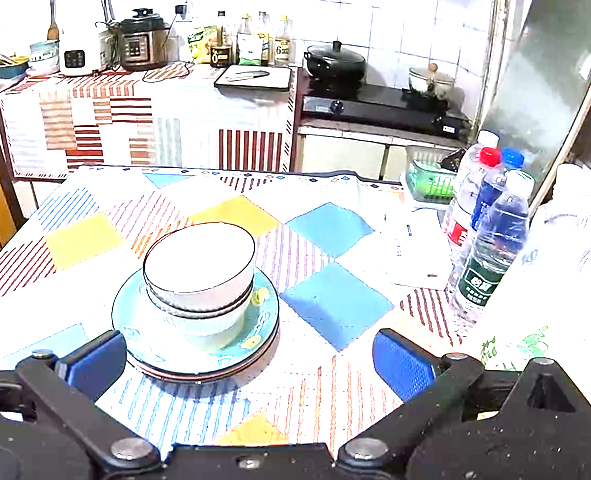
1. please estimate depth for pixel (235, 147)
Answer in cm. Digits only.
150.4
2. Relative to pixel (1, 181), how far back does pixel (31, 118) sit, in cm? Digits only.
69.4
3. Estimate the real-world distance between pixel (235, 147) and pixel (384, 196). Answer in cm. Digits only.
87.1
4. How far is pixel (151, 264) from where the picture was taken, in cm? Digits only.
39.9
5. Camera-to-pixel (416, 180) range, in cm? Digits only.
66.1
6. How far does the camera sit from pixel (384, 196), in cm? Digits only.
78.4
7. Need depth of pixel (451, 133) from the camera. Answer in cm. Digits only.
148.7
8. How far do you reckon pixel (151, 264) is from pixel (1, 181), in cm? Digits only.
59.3
